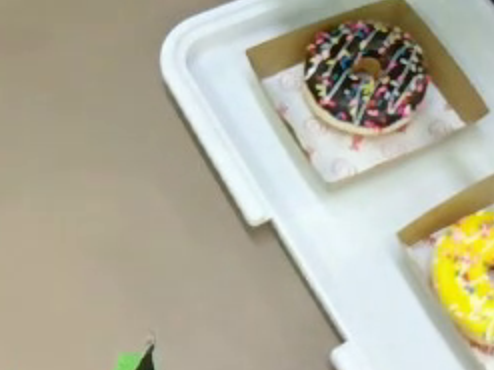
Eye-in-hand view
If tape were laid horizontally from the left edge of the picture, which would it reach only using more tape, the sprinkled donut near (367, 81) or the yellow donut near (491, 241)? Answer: the yellow donut
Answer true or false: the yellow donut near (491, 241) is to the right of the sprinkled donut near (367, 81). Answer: true
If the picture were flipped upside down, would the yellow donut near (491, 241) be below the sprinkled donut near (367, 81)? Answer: no
